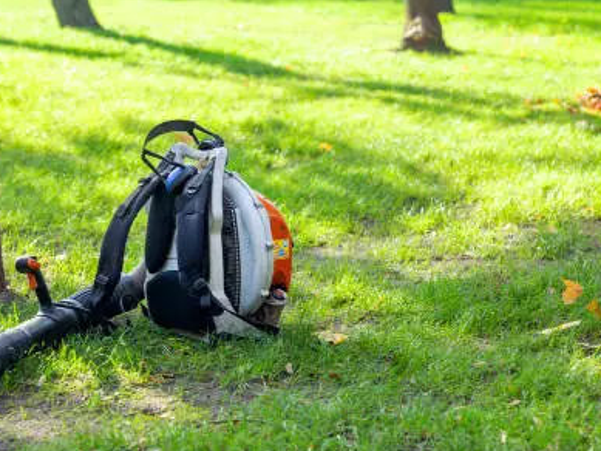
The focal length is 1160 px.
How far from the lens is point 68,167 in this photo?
797 centimetres

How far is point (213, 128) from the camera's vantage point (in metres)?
9.17

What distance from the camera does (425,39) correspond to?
1373cm

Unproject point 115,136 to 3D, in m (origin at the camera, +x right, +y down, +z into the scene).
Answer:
(-1.39, -0.67, 8.84)

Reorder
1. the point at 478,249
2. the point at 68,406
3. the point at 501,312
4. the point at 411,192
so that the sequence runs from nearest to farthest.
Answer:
the point at 68,406, the point at 501,312, the point at 478,249, the point at 411,192

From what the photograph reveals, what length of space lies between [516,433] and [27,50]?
10703 millimetres

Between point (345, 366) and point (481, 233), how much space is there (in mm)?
2168

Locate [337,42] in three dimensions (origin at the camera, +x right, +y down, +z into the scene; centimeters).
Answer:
(49, -242, 1531)

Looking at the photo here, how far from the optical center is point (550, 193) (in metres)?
6.93

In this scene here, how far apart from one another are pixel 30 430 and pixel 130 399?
1.26 feet

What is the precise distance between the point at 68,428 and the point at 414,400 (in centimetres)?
113

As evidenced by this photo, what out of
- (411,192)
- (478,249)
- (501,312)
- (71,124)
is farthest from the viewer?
(71,124)

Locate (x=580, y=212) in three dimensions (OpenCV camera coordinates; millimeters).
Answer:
(1607, -75, 6627)

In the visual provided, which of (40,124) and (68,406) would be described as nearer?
(68,406)

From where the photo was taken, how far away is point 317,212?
674cm

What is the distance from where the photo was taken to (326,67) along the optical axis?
12622mm

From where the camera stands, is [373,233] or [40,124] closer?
[373,233]

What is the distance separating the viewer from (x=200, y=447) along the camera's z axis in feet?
11.6

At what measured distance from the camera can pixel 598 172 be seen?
7.48 m

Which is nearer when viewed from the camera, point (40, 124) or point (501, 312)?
point (501, 312)

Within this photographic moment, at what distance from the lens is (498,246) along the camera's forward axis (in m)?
6.01

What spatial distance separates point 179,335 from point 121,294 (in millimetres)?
324

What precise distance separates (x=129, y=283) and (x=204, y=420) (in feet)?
3.80
